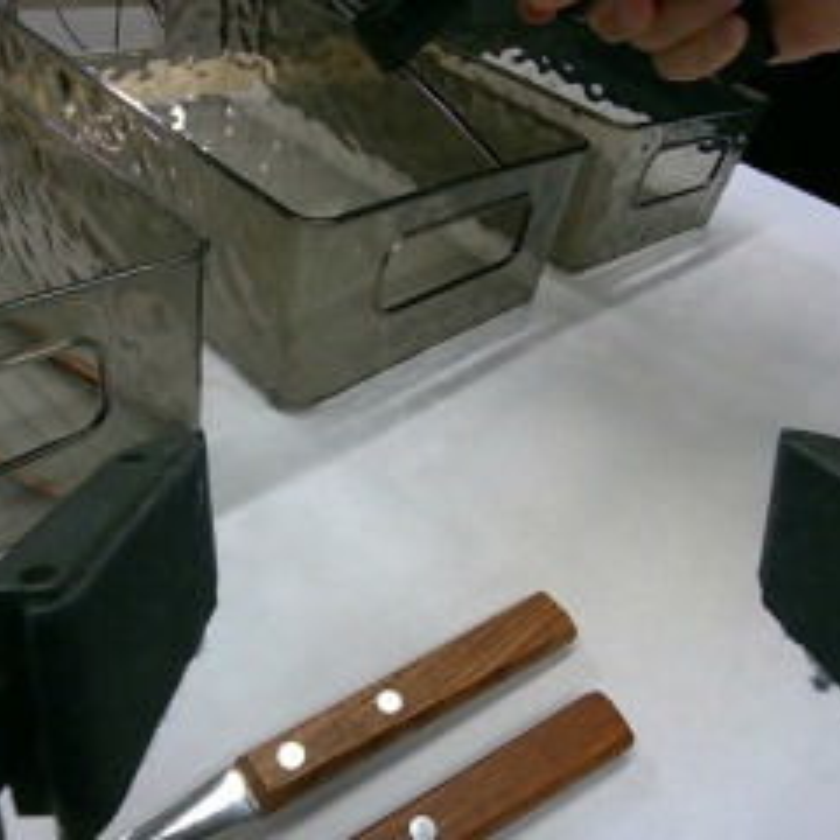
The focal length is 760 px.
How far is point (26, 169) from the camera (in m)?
0.254
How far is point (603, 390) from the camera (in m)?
0.315
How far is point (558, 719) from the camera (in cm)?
18.9
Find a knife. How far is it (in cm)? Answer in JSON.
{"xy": [390, 708], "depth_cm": 18.2}
